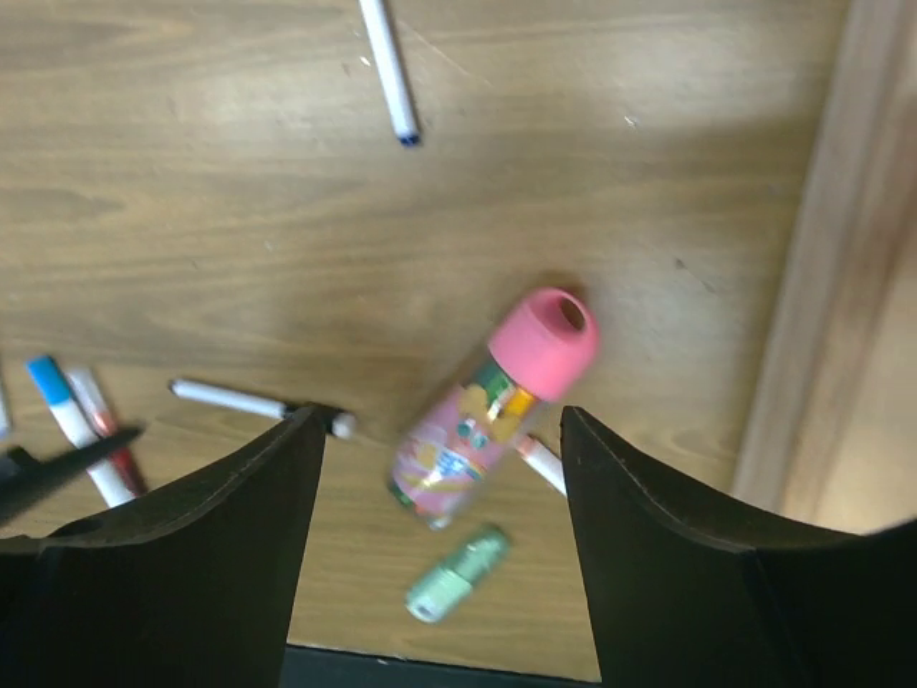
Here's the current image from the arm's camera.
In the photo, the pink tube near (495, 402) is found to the right of the gripper.
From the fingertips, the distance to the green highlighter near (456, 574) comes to 8.9 inches.
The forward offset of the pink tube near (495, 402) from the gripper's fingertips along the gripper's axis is 2.6 inches.
